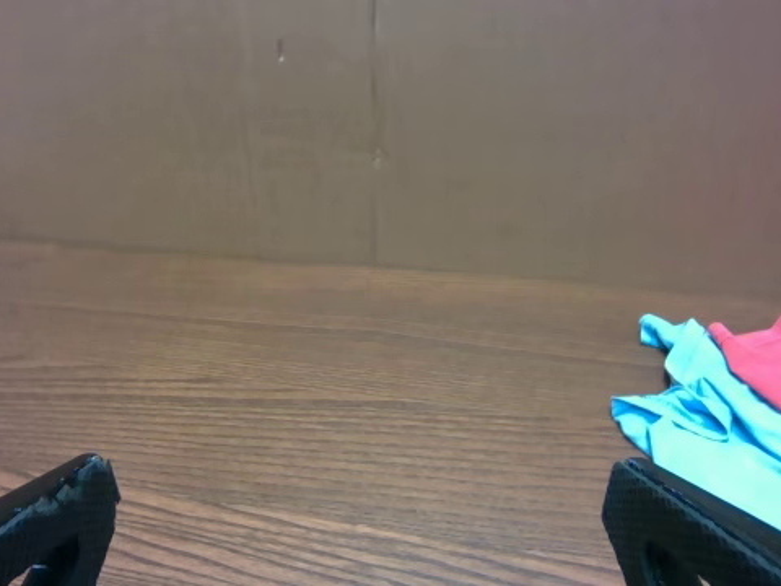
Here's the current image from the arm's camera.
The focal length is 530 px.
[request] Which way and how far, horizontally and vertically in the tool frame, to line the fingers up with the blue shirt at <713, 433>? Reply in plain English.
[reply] Shift 241 mm right and 167 mm down.
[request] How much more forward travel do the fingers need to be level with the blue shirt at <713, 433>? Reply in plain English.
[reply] Around 216 mm forward.
